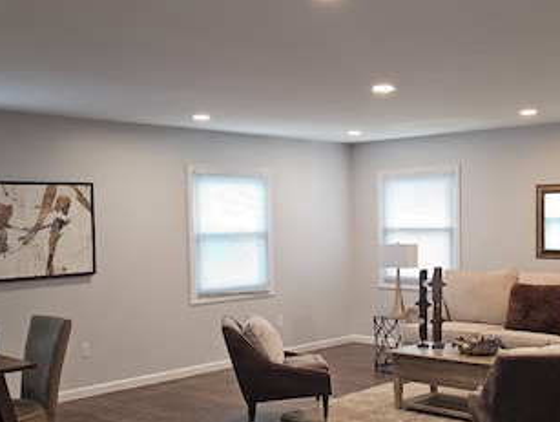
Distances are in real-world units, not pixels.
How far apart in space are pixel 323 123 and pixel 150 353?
8.79ft

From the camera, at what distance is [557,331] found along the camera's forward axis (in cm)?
660

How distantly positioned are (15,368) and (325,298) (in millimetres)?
5312

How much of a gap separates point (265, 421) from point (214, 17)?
11.0 feet

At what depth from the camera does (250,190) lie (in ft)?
27.1

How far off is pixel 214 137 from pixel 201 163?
31 cm

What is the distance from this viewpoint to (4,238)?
6.32 meters

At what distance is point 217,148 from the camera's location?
7.93 m

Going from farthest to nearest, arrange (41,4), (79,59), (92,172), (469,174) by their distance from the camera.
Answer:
(469,174) > (92,172) > (79,59) > (41,4)

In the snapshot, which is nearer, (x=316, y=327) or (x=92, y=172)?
(x=92, y=172)

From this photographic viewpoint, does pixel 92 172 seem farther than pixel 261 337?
Yes

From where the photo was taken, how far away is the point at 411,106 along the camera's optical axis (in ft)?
20.4

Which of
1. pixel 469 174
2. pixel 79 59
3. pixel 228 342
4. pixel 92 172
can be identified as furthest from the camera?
pixel 469 174

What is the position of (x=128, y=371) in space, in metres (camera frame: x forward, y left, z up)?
(7.11, 1.38, -1.47)

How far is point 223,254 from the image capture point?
7.98 m

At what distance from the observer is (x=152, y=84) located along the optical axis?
16.8 ft

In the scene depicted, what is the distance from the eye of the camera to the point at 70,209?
22.2ft

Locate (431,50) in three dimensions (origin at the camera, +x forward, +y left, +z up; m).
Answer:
(4.13, -0.80, 0.85)

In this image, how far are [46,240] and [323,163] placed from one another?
11.7 ft

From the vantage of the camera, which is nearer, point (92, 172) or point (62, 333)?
point (62, 333)

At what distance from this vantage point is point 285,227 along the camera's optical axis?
8583mm

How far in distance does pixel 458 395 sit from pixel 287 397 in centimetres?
173

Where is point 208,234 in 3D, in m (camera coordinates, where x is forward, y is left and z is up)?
(7.84, 0.71, -0.24)
